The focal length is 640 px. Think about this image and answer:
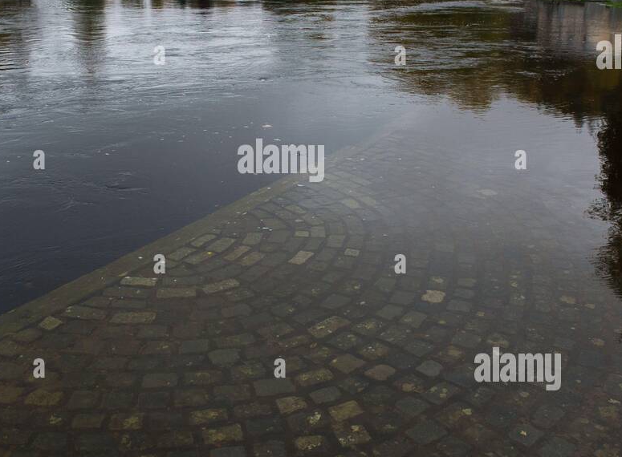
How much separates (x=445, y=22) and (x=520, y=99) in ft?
45.9

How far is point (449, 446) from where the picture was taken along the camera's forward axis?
3260mm

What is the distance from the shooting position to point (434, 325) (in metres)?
4.29

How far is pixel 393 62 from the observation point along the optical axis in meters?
14.6

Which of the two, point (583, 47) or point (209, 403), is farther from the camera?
point (583, 47)

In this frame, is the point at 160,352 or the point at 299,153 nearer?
the point at 160,352

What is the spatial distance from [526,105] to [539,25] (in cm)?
1456

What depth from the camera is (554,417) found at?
3.52 meters

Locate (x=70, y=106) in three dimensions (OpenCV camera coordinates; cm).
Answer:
(-385, -196, 992)

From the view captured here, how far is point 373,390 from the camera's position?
3645 mm

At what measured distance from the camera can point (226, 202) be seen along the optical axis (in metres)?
6.30

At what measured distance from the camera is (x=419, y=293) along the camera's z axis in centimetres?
466

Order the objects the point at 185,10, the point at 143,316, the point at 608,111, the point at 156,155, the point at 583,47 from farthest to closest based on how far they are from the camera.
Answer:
the point at 185,10 → the point at 583,47 → the point at 608,111 → the point at 156,155 → the point at 143,316

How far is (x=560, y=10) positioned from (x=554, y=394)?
29741 millimetres

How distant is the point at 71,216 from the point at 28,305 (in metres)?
1.63

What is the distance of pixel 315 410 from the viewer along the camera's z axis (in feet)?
11.4

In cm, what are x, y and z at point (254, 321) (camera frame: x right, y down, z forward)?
(-38, 62, 422)

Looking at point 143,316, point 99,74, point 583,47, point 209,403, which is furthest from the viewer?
point 583,47

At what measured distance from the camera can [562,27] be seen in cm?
2229

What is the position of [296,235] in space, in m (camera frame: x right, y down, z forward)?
(-0.13, 0.06, 5.53)

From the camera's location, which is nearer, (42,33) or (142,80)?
(142,80)

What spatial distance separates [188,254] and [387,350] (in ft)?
6.34

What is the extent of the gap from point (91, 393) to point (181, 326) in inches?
30.8
